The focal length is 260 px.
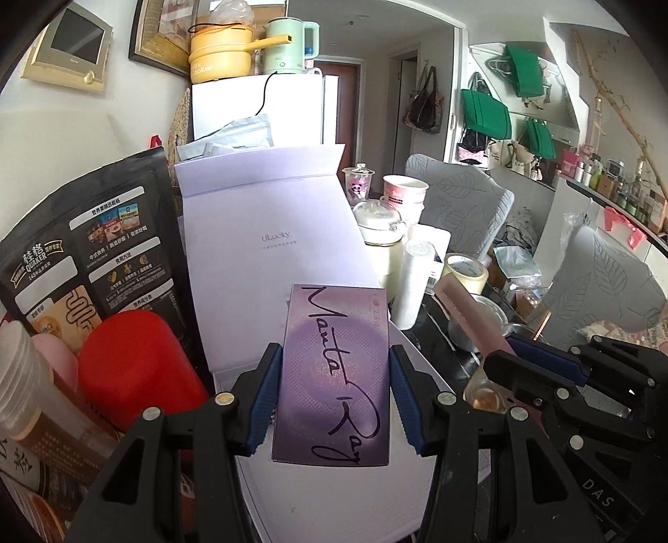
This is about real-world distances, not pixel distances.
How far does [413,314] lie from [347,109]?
3728 millimetres

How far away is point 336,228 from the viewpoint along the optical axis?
32.8 centimetres

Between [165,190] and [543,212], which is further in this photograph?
[543,212]

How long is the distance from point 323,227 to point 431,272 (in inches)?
8.63

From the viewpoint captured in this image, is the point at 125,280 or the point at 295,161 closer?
the point at 125,280

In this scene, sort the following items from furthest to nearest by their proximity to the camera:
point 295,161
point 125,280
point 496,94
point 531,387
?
point 496,94 > point 295,161 > point 125,280 > point 531,387

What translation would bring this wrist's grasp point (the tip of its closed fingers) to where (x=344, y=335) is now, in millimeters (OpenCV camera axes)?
(6, -11, -13)

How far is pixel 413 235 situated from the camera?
43.8 centimetres

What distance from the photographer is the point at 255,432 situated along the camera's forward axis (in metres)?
0.07

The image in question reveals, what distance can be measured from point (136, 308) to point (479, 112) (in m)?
1.96

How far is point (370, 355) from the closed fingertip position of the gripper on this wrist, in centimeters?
2.5

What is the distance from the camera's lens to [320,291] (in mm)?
130

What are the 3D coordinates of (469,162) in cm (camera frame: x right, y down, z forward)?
(100.8, -88.8, 154.6)

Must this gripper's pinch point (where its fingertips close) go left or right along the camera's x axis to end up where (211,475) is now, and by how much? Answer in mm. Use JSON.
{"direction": "left", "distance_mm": 30}

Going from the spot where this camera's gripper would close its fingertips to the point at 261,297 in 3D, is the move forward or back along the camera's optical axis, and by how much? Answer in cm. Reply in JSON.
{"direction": "forward", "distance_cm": 14.4}

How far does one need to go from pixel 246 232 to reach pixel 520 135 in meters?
2.52

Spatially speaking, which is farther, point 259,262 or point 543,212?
point 543,212

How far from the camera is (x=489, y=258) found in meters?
1.63

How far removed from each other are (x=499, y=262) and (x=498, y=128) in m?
0.97

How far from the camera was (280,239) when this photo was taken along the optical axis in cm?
30.1

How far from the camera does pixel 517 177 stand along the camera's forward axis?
1.65m

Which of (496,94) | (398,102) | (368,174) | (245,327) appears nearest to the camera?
(245,327)

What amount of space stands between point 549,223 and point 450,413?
1.87 m

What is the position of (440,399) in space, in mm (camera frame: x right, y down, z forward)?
(37, 40, 76)

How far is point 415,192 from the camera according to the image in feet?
1.37

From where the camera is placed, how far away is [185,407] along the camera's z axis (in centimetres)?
16.7

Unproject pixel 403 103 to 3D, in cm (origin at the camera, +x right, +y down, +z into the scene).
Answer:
(80.2, -204.8, 231.9)
